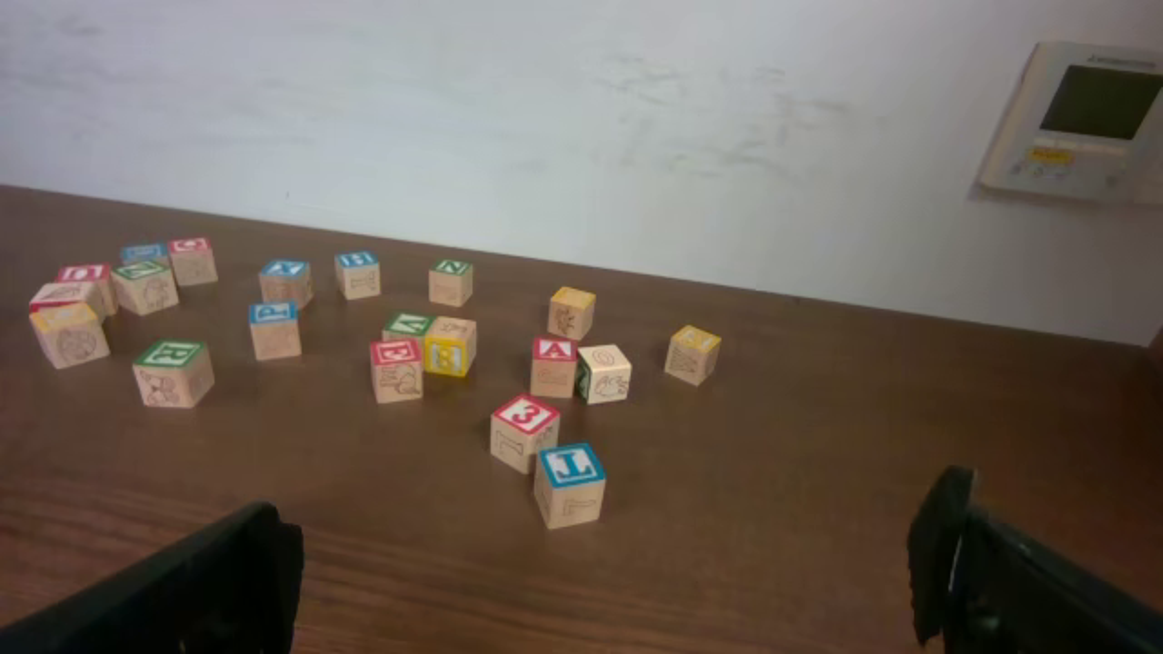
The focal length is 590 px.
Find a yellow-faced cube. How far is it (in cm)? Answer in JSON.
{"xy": [693, 356], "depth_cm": 44.7}
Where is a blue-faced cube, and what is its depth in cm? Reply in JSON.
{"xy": [571, 475], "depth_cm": 31.0}
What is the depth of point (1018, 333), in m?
0.609
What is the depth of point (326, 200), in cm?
62.6
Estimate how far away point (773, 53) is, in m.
0.516
